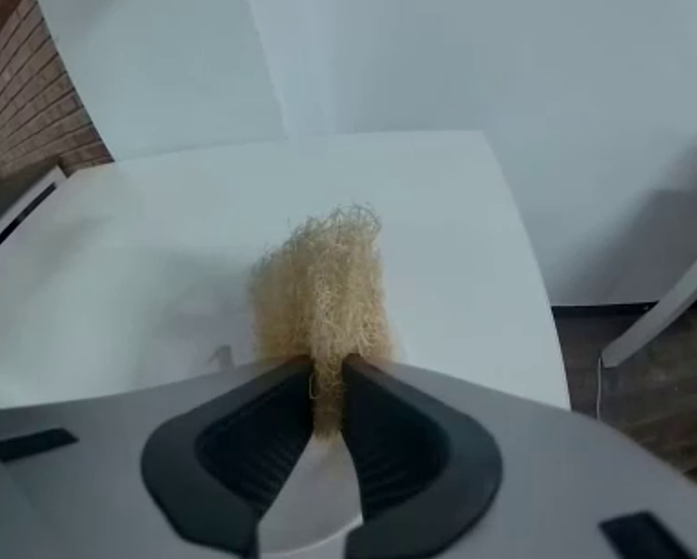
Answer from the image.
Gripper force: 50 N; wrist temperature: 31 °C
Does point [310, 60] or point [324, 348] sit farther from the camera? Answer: Point [310, 60].
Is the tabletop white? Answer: Yes, it is white
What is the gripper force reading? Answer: 50 N
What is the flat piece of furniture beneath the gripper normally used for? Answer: Putting things on
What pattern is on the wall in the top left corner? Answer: Brick pattern
